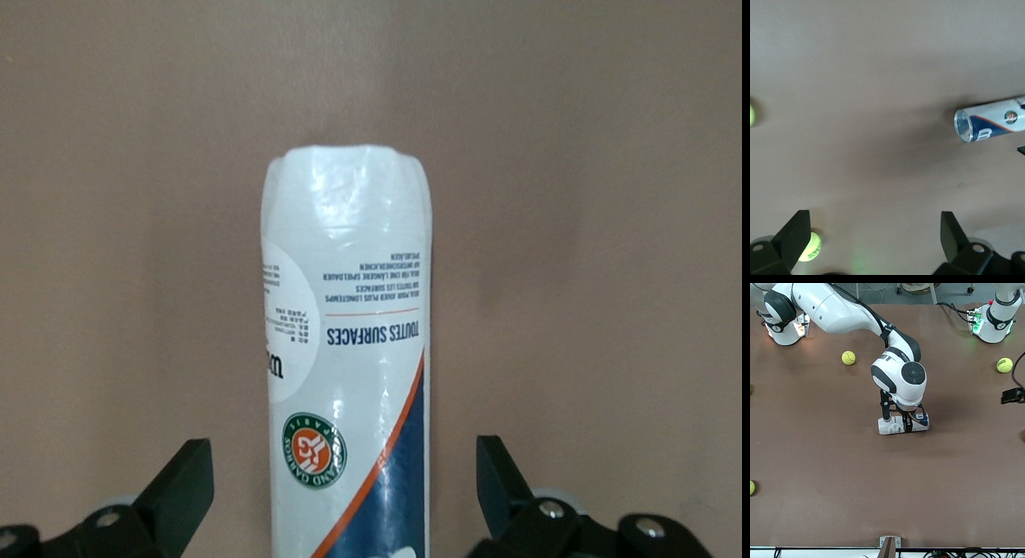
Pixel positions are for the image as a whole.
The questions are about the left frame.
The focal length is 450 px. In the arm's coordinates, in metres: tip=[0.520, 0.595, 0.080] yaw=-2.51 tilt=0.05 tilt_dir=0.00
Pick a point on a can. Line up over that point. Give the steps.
Can: at (348, 384)
Going straight down, the gripper lands at: (344, 439)
Error right in the image ≈ 0.002 m
Error up in the image ≈ 0.021 m
Image right, in the arm's axes = (cos(yaw), sin(yaw)) = (cos(-2.51), sin(-2.51)) = (-0.807, -0.590)
Image up, in the arm's axes = (-sin(yaw), cos(yaw)) = (0.590, -0.807)
Move = error right × image right + error up × image up = 0.002 × (-0.807, -0.590) + 0.021 × (0.590, -0.807) = (0.011, -0.018) m
Target = tip + move = (0.520, 0.595) + (0.011, -0.018) = (0.531, 0.577) m
Distance to move = √(0.011² + (-0.018)²) = 0.021 m
Lined up already (within 0.02 m)? 0.021 ≥ 0.02, so no
